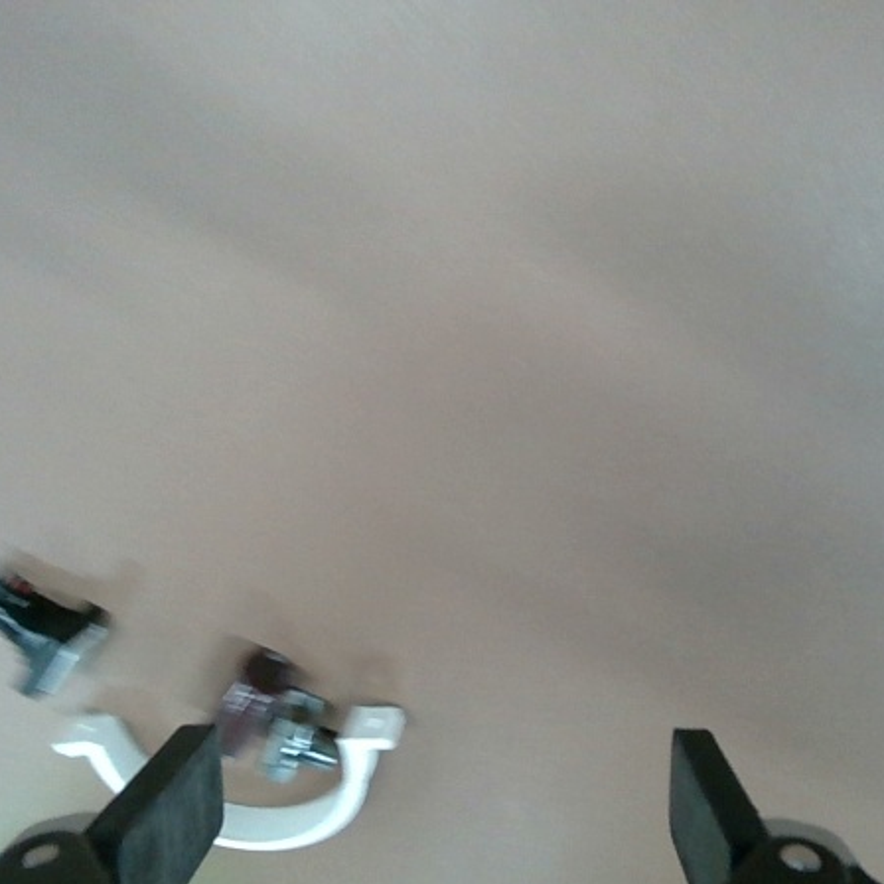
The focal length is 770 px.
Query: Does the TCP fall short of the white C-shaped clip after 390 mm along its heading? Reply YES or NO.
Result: NO.
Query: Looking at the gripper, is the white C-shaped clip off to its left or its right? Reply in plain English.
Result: With respect to the fingers, the white C-shaped clip is located on the left.
